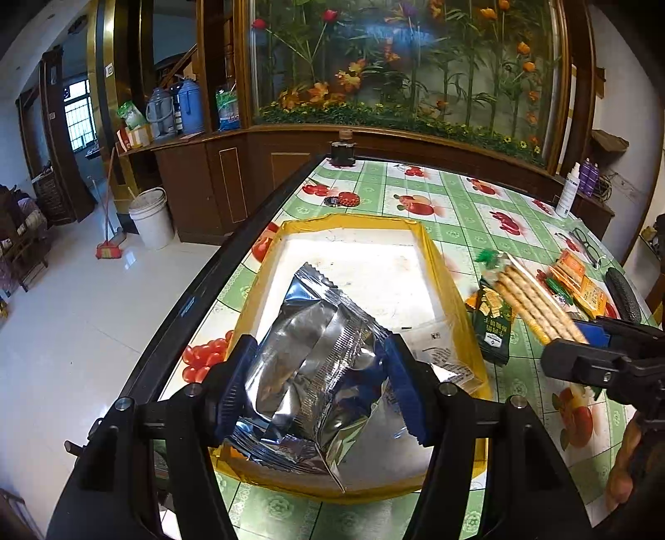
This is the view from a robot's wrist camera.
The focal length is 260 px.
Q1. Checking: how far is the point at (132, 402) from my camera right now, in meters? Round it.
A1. about 0.06 m

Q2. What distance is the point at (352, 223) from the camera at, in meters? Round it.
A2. about 0.32 m

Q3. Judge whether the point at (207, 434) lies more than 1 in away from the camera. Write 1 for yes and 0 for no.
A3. 1

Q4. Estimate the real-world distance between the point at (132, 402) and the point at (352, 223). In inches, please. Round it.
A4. about 12 in

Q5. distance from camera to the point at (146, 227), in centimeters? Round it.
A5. about 148 cm

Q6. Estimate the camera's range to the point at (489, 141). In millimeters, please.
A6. about 1028 mm

